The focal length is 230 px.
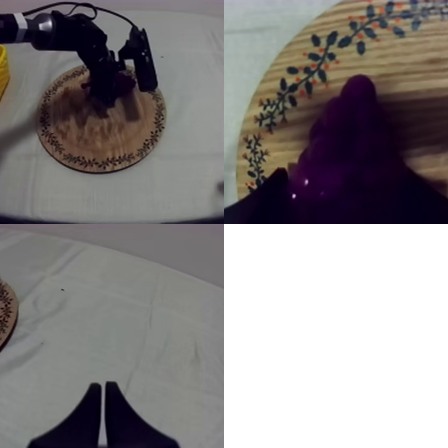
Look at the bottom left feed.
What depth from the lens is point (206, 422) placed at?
292 mm

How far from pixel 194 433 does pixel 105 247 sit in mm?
488

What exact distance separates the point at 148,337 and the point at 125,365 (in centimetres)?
7.7

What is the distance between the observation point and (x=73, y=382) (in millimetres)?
298

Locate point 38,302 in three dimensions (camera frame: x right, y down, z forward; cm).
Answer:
(-12.8, -5.9, 39.1)

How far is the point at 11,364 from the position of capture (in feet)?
0.955

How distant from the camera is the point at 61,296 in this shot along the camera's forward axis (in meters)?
0.415

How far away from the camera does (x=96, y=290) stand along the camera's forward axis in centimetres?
44.7

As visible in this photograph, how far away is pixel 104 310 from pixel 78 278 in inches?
4.13

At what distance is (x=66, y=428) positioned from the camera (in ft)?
0.222

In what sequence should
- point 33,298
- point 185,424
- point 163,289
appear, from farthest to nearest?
point 163,289 > point 33,298 > point 185,424

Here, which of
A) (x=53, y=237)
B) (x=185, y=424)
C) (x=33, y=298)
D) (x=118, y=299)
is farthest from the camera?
(x=53, y=237)

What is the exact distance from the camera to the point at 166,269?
0.571m

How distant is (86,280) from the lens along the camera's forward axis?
0.463 m

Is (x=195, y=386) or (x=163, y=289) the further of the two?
(x=163, y=289)

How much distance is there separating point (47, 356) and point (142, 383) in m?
0.139

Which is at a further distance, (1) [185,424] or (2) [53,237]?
(2) [53,237]

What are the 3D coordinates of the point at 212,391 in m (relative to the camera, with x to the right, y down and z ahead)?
(0.160, 0.088, 0.335)

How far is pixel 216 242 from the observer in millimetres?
509

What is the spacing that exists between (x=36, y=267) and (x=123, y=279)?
0.633ft

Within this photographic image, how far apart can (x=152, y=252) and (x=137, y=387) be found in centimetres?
38.5

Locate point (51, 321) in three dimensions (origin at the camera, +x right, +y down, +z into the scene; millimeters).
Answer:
(-98, -24, 367)
